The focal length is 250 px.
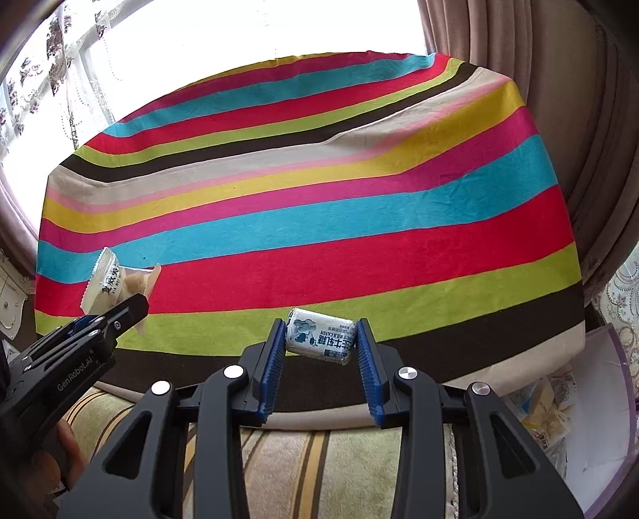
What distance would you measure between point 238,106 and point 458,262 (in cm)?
52.1

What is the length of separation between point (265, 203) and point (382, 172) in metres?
0.163

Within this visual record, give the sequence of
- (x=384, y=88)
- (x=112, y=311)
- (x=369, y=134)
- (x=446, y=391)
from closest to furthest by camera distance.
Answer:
(x=446, y=391) → (x=112, y=311) → (x=369, y=134) → (x=384, y=88)

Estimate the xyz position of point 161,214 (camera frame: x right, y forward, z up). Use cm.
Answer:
(-25.5, 32.7, 8.2)

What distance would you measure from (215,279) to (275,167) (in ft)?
0.687

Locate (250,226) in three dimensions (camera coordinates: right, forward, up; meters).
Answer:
(-0.082, 0.277, 0.046)

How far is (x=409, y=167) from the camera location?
302mm

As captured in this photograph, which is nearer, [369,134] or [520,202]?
[520,202]

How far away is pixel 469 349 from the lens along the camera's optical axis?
16.1cm

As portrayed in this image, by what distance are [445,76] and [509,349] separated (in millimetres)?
452

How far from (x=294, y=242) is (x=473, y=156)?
9.85 inches

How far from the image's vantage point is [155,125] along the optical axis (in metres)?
0.422

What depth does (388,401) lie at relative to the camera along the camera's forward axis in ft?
0.223

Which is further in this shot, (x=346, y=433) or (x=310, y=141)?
(x=310, y=141)

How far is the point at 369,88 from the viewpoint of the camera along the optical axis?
401mm

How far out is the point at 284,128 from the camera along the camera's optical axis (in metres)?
0.416

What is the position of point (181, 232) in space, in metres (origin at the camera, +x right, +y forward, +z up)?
(-0.186, 0.290, 0.044)

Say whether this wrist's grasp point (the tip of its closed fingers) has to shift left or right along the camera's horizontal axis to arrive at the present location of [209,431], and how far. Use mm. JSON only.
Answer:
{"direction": "left", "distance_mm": 31}

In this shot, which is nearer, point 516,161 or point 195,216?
point 516,161

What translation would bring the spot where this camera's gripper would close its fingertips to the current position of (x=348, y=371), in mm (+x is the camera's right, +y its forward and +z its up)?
(19, 37, -41)

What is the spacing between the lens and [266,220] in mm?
279

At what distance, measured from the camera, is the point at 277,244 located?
0.253 meters

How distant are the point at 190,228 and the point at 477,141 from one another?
395mm

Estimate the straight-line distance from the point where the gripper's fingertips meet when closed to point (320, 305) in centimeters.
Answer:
7.5

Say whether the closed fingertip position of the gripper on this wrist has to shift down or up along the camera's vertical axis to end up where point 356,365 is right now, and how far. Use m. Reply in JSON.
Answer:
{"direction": "down", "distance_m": 0.037}

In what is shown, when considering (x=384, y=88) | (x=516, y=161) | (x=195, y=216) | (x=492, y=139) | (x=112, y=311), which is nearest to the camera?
(x=112, y=311)

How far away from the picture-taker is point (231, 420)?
0.057m
